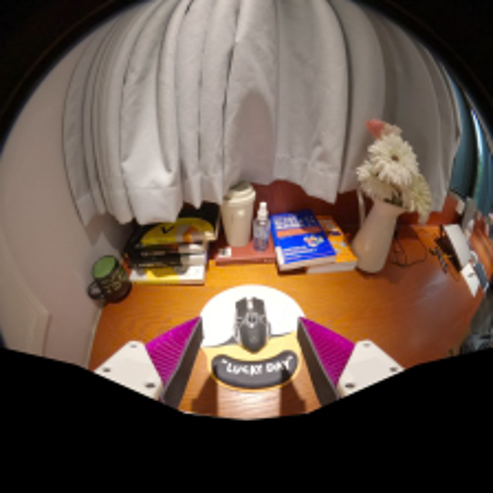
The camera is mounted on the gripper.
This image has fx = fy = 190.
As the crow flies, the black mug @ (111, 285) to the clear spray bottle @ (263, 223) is 15.8 inches.
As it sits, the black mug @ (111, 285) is 3.9 inches tall.
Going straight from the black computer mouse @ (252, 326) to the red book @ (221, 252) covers 9.4 inches.
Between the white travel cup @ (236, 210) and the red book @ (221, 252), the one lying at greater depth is the red book.
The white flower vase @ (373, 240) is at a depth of 16.8 inches.
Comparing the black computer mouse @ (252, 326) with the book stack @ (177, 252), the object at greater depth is the book stack.
